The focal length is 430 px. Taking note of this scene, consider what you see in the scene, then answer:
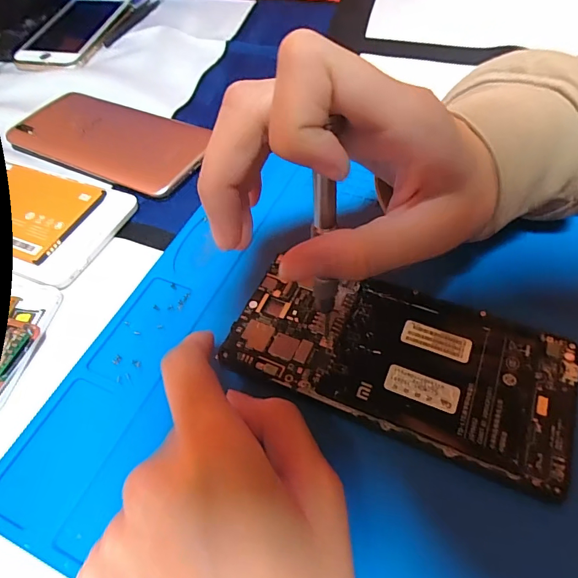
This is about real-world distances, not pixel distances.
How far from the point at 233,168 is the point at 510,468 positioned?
149 millimetres

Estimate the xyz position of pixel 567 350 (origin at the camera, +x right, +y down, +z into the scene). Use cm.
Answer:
(12.3, 2.7, 19.0)

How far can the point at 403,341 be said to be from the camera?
0.653 ft

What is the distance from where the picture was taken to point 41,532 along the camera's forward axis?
162 mm

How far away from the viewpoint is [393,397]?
7.22 inches

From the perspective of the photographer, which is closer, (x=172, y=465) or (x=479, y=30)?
(x=172, y=465)

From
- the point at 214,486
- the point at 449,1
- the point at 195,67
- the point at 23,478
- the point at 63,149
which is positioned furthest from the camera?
the point at 449,1

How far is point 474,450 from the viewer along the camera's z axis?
0.550ft

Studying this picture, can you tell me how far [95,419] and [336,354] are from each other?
0.11 metres

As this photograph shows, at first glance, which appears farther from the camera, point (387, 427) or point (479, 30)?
point (479, 30)

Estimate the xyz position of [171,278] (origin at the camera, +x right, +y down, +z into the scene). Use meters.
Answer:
(-0.064, -0.006, 0.233)

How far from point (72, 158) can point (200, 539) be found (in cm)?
27.6

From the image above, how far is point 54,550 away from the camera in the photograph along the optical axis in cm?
15.8

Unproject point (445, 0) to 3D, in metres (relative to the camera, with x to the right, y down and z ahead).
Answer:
(0.173, -0.319, 0.479)

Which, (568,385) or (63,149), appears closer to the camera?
(568,385)

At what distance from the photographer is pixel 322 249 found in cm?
14.1

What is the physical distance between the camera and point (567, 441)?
0.17m

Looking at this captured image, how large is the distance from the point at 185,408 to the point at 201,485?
24mm

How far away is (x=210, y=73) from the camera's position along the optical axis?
0.36 m

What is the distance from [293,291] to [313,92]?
4.57 inches

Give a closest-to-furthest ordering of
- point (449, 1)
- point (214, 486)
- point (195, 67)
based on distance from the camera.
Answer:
point (214, 486) → point (195, 67) → point (449, 1)

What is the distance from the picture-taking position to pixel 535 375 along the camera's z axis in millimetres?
185

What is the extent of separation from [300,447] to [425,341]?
8.3cm
